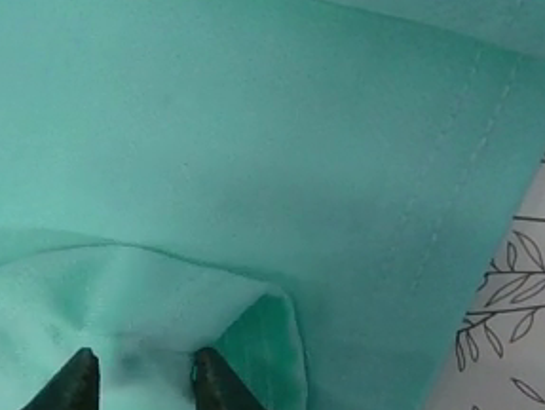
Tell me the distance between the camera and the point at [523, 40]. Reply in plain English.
The distance from the camera to the point at [523, 40] is 13.5 centimeters.
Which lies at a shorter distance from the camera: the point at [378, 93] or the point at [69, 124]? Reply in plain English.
Between the point at [378, 93] and the point at [69, 124], the one that comes first in depth is the point at [378, 93].
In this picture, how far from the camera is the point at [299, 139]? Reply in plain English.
The depth at the point at [299, 139] is 15.3 centimeters.
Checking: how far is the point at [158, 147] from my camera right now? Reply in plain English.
The point at [158, 147] appears at a camera distance of 16.4 centimeters.
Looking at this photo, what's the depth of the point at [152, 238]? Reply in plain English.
Relative to the camera, the point at [152, 238] sits at a depth of 16.9 centimeters.
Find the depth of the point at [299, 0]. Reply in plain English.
The distance from the camera to the point at [299, 0] is 14.8 centimeters.
